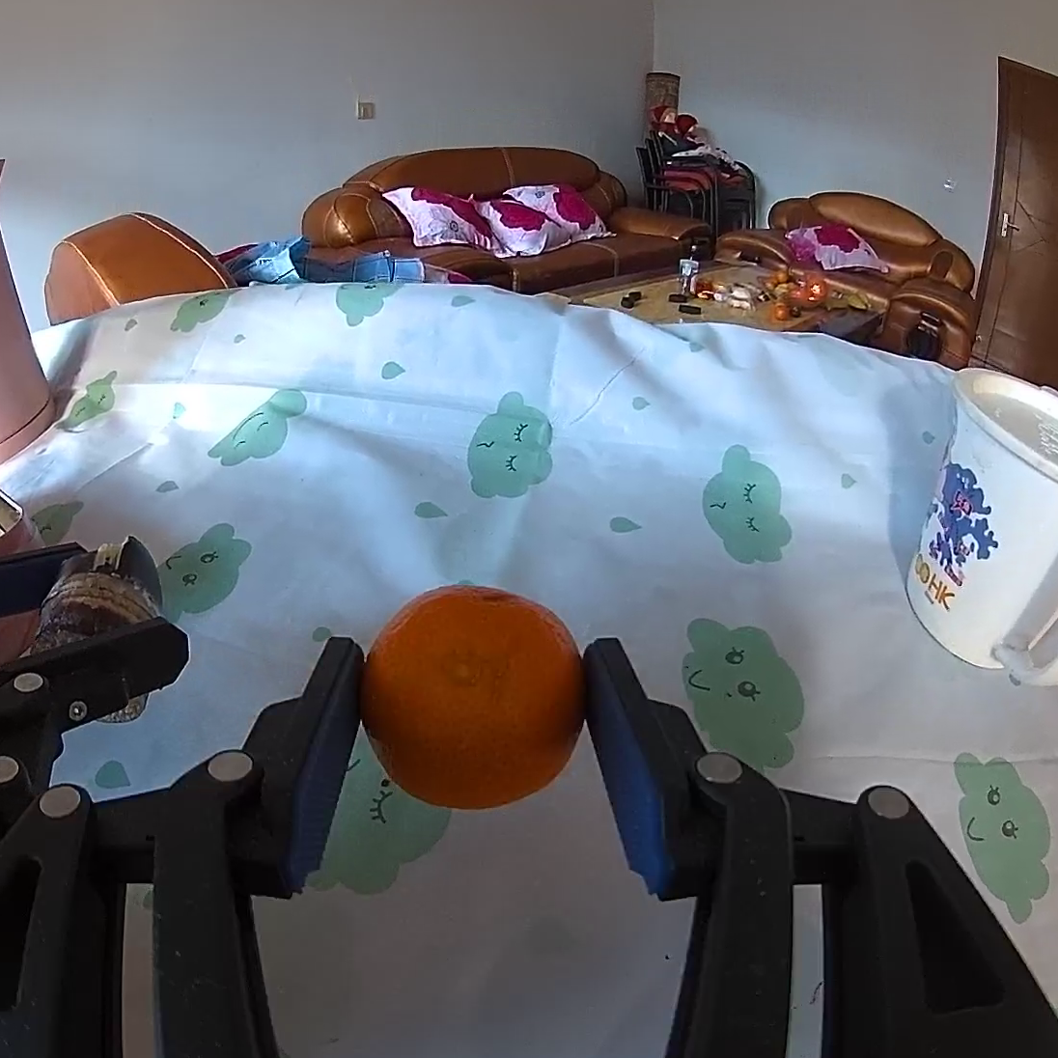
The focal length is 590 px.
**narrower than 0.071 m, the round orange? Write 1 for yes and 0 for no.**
1

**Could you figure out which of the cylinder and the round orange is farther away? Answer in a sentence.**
Seen from the camera, of the cylinder and the round orange the further one is the cylinder.

